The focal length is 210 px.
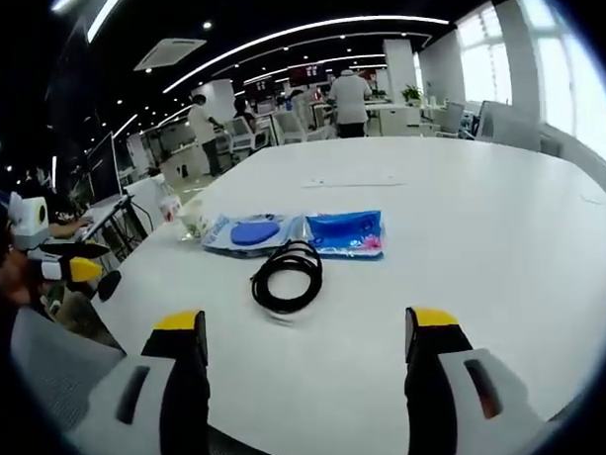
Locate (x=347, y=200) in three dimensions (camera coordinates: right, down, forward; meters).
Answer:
(0.104, -0.063, 0.478)

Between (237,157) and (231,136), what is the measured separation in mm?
423

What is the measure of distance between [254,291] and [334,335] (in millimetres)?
129

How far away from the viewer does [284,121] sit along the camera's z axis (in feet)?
7.740

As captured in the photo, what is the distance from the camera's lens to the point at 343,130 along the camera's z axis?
2.561 metres

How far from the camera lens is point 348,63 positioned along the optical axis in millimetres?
4263

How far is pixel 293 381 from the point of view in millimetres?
181

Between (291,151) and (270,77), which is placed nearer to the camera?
(291,151)

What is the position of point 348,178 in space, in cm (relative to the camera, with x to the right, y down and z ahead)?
(13.1, -14.1, 58.3)

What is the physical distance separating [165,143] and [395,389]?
6479 mm

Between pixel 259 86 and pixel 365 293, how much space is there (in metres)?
3.821

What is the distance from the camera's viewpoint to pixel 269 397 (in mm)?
167

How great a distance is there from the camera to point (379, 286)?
26.7cm

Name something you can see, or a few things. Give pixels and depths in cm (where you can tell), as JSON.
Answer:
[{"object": "coiled black cable", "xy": [288, 275]}, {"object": "blue pouch", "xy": [345, 233], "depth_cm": 35.3}]

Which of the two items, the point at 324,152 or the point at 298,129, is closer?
the point at 324,152

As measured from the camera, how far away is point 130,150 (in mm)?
4014

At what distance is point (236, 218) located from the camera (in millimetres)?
491

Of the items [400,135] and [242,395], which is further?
[400,135]
